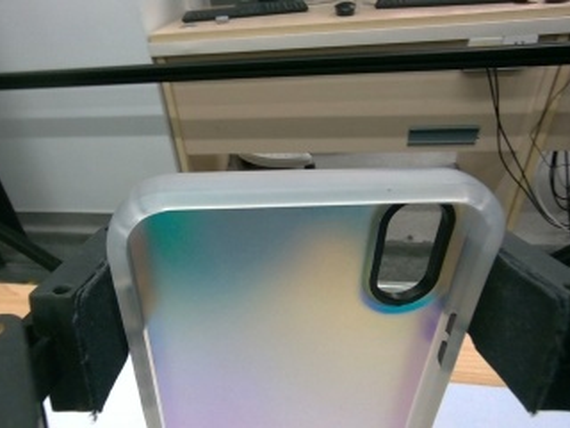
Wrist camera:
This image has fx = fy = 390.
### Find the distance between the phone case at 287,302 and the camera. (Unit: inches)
around 3.1 in

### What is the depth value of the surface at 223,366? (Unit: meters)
around 0.085 m

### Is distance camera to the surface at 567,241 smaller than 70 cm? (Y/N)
N

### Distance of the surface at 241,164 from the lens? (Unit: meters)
around 1.997 m

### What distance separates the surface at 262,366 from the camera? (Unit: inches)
around 3.4 in

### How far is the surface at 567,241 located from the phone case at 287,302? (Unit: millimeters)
around 1656 mm

